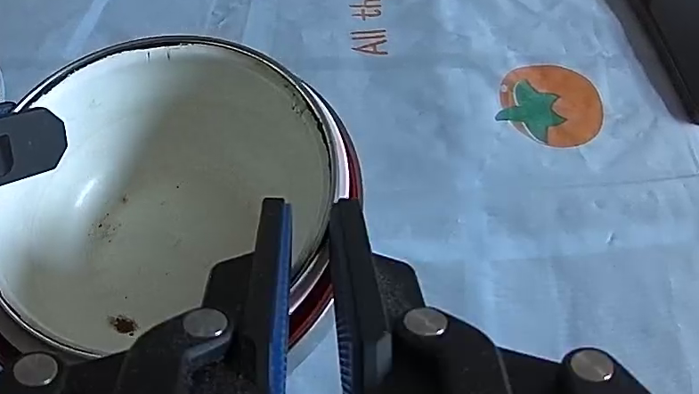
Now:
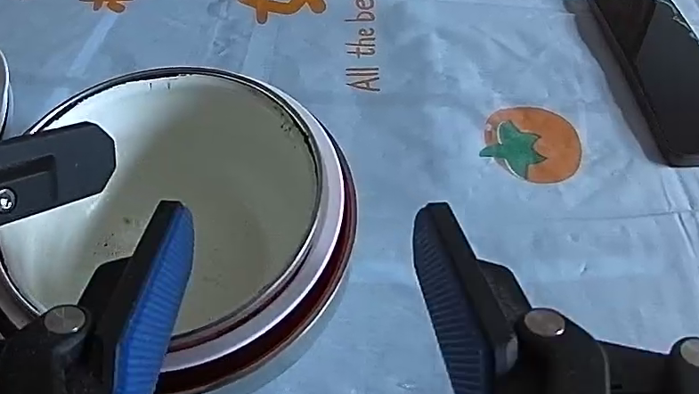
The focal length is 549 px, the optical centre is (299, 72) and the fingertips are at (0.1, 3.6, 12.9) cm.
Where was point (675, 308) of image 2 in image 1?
out of view
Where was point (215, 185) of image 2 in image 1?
[214, 160]
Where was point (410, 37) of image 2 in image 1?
out of view
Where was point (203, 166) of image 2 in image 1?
[201, 140]
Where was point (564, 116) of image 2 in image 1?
[583, 73]
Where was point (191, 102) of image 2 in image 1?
[183, 73]
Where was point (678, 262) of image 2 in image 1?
out of view
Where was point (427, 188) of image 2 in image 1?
[442, 156]
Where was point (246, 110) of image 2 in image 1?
[242, 79]
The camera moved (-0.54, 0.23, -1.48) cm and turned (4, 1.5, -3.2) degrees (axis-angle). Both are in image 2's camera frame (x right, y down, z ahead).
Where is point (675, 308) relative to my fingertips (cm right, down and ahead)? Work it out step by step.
Match in image 1: out of view, so can't triangulate
Estimated depth ~ 17.4 cm
Right of the camera ~ 15.8 cm
Down from the camera ~ 9.9 cm
Offset = (right, down, depth) - fingertips = (15.8, 9.9, 17.4) - (0.1, 3.6, 12.9) = (15.7, 6.3, 4.5) cm
Would the fingertips close on that exact spot? no
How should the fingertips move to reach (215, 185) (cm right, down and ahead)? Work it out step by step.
Match in image 1: (214, 160)
Lens distortion: small
With the camera's turn undone = (214, 160) rotated by (-4, -1.5, 3.2) degrees = (192, 195)
Parallax in x = 192 - 215 = -23 px
Pixels from centre = 192 - 299 = -107 px
Depth = (focal length * move right - pixels from centre * move ahead) / parallax = (549 * (-0.54) - (-107) * (-1.48)) / (-23) = (-296.46 - 158.36) / (-23) = -454.82 / (-23) = 19.8 cm
Right of the camera ~ -3.1 cm
Down from the camera ~ 4.2 cm
Offset = (right, down, depth) - fingertips = (-3.1, 4.2, 19.8) - (0.1, 3.6, 12.9) = (-3.2, 0.6, 6.9) cm
Would the fingertips close on that exact spot? no
